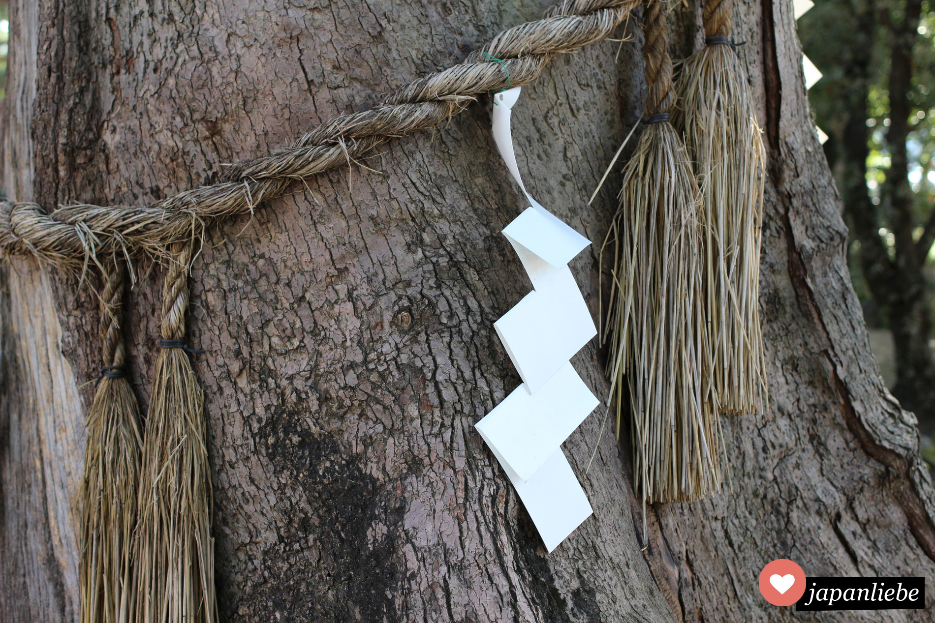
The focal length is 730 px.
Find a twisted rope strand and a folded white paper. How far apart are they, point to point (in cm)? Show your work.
Twisted rope strand: pixel (112, 314), depth ≈ 56.9 cm
Folded white paper: pixel (540, 360), depth ≈ 54.6 cm
Difference across the image ≈ 33.2 cm
Depth difference = 56.9 - 54.6 = 2.3 cm
Total distance = √(difference across the image² + depth difference²) = √(33.2² + 2.3²) = 33.3 cm
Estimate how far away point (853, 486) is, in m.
0.722
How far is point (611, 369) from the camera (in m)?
0.617
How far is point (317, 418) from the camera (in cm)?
52.8
